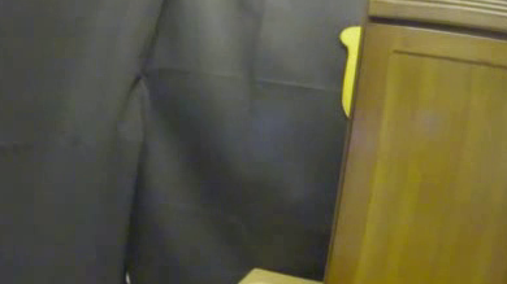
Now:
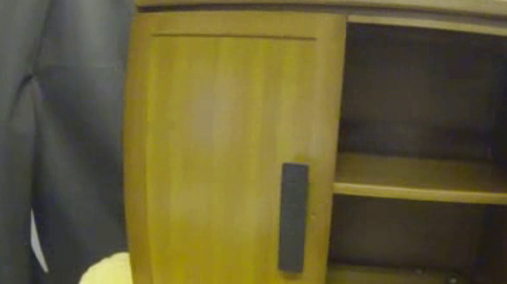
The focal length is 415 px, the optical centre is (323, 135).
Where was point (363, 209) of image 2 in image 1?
hidden
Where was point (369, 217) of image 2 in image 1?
hidden
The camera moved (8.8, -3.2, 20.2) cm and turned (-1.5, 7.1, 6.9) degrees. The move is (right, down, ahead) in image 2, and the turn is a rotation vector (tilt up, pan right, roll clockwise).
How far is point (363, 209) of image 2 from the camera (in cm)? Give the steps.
In image 1: hidden, so can't triangulate
Estimated depth ≈ 90.6 cm
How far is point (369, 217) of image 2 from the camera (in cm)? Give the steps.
In image 1: hidden, so can't triangulate
Estimated depth ≈ 90.7 cm
